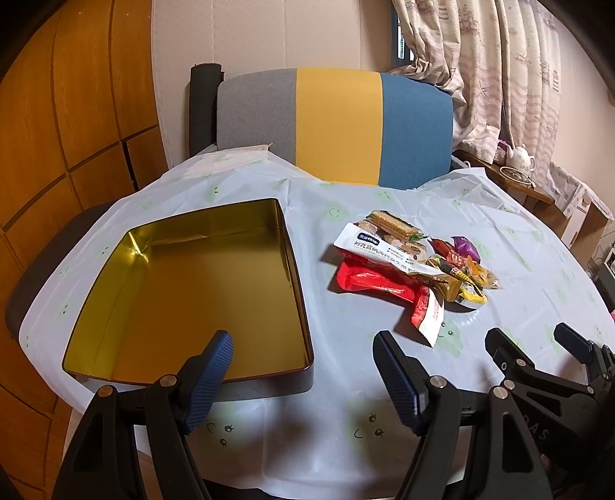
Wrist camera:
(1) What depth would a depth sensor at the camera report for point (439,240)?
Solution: Its depth is about 0.346 m.
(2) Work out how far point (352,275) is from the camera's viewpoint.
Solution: Maybe 0.281 m.
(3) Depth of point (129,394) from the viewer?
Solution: The depth is 0.064 m.
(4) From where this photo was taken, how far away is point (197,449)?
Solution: That's 0.144 m.
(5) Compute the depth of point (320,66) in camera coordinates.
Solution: The camera is 0.886 m from point (320,66).
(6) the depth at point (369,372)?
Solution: It's 0.203 m away.
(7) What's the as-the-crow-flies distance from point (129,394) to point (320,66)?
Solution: roughly 1.381 m
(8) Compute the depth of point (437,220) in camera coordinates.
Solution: That's 0.417 m.
